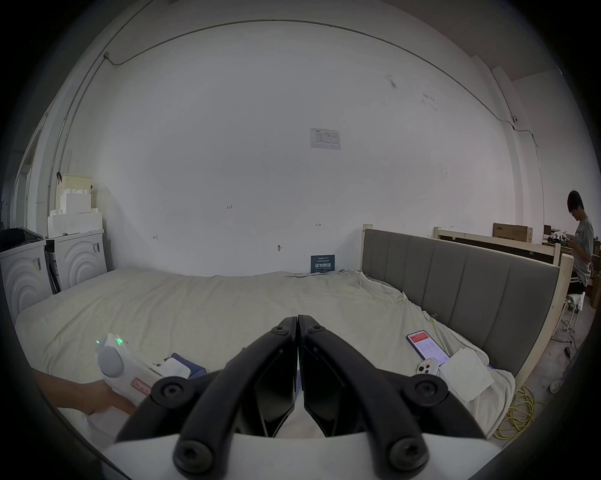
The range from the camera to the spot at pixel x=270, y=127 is 1.084 m.
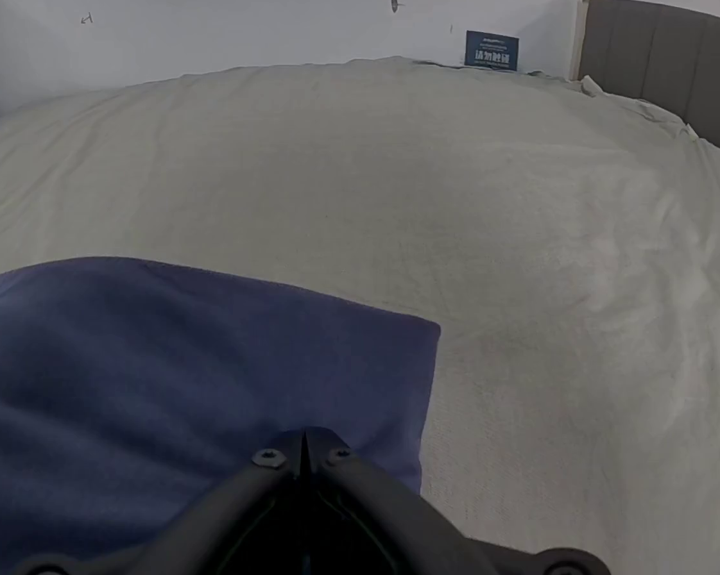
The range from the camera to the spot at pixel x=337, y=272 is 0.209 m.
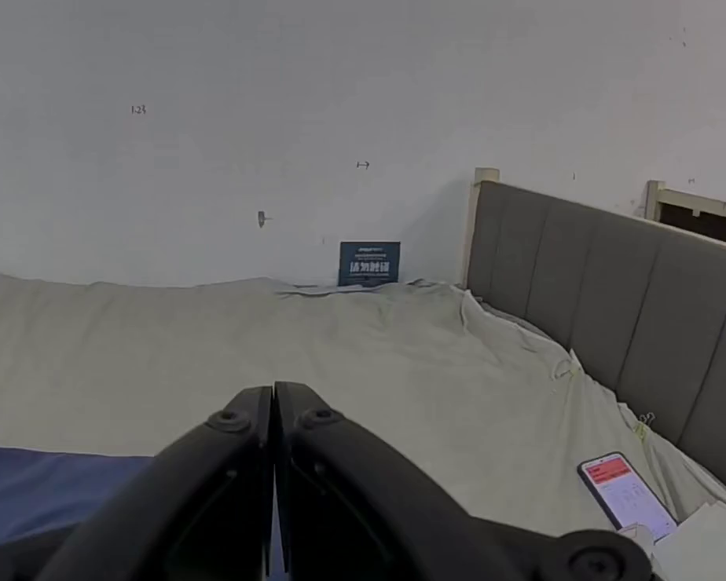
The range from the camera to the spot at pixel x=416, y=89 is 1.136 m.
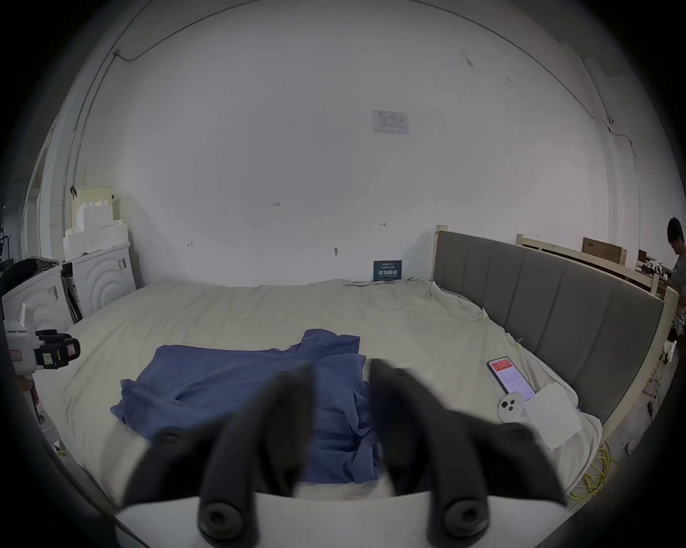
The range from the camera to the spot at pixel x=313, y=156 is 1.004 m.
